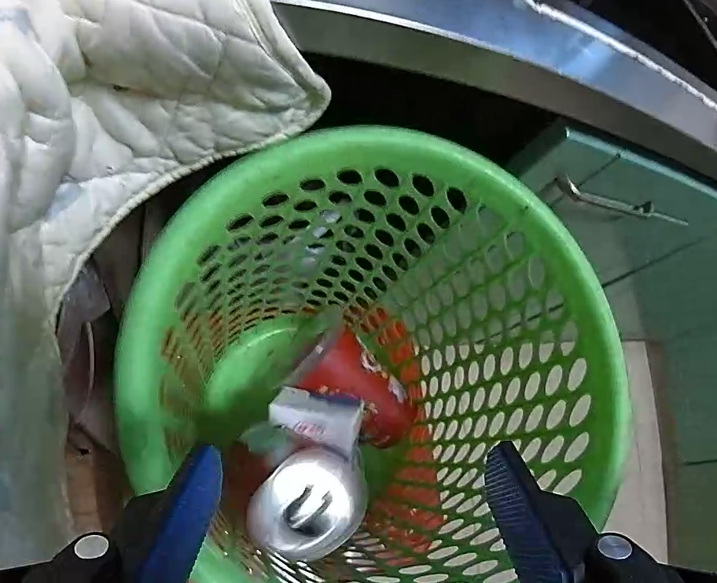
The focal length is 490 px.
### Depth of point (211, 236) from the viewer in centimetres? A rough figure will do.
about 21 cm

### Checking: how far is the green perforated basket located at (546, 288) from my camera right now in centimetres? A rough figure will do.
about 29 cm

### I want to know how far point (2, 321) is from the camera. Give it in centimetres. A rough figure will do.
about 17 cm

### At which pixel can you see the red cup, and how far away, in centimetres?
(357, 386), 38 cm

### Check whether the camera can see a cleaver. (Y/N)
N

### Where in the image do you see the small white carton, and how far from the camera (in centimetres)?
(314, 418), 33 cm

